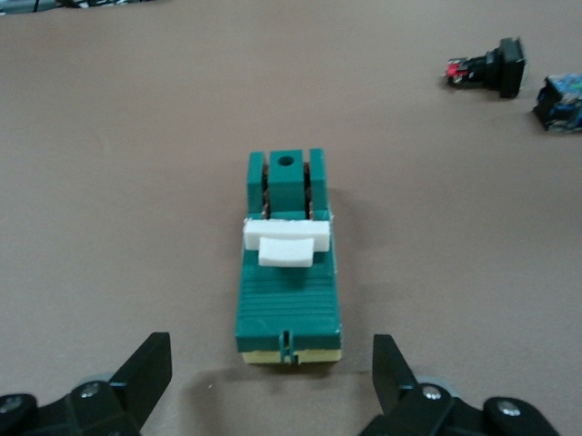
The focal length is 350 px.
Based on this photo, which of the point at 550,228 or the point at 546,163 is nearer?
the point at 550,228

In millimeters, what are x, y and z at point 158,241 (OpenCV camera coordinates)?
(-83, 12, 217)

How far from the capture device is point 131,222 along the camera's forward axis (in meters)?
0.230

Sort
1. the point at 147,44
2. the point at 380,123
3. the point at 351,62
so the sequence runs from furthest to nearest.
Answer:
1. the point at 147,44
2. the point at 351,62
3. the point at 380,123

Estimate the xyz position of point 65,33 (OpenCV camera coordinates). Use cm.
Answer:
(-33.3, -27.6, 51.1)

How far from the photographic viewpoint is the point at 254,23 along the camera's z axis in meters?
0.486

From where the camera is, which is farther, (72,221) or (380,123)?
(380,123)

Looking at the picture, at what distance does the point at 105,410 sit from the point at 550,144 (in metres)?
0.312

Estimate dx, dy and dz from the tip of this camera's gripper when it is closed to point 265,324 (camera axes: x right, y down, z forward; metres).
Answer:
(-0.001, -0.021, -0.022)

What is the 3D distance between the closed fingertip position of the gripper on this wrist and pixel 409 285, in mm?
79

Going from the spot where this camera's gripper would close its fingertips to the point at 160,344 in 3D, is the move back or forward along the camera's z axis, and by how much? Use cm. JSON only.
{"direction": "back", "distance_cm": 2.4}

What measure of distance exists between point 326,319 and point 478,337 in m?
0.077

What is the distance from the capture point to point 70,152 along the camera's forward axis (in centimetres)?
29.2

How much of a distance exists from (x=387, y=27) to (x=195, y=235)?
1.266 ft

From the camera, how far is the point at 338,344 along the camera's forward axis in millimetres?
143

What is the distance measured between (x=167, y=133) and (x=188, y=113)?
0.033 meters

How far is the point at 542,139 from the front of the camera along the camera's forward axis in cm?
26.4

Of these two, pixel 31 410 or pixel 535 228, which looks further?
pixel 535 228

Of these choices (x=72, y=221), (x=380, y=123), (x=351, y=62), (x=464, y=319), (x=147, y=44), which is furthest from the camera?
(x=147, y=44)

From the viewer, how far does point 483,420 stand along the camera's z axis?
0.328 ft

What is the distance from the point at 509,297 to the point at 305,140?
0.587 ft

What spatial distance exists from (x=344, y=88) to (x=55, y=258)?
27.6cm

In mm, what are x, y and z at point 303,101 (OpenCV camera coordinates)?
(9, -112, 326)

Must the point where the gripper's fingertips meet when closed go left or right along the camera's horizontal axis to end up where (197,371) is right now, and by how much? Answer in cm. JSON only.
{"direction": "left", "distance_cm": 3.4}

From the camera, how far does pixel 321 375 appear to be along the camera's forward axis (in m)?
0.155

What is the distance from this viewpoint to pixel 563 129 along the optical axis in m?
0.268

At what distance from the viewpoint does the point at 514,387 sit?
0.147 meters
